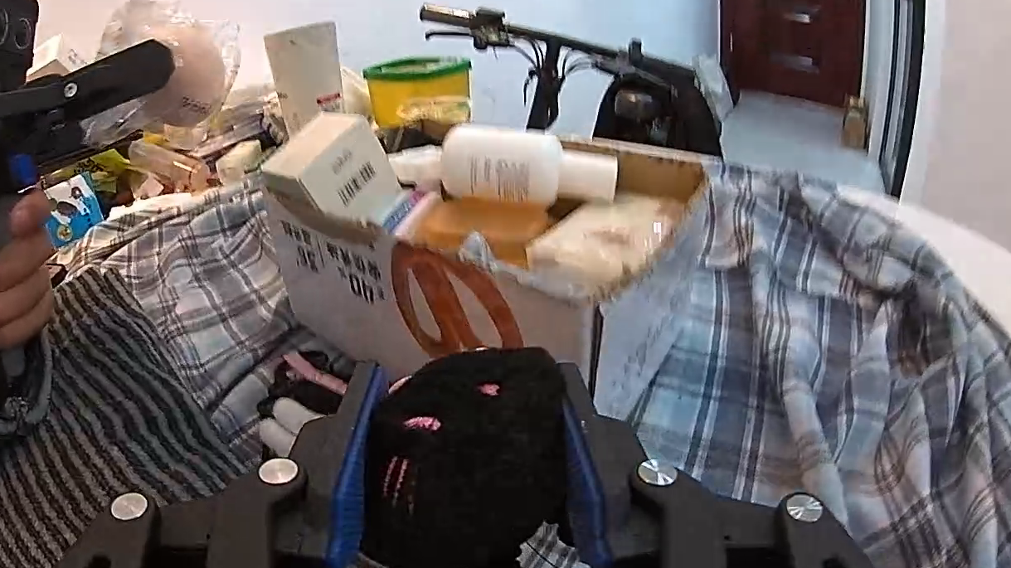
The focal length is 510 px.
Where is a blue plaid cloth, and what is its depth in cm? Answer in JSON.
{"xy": [833, 362], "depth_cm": 22.4}
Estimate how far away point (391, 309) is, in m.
0.22
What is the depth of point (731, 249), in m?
0.33
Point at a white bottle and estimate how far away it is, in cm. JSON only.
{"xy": [501, 164], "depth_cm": 25.1}
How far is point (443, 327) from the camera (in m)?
0.20
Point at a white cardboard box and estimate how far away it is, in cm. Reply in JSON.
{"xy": [395, 303], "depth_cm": 21.6}
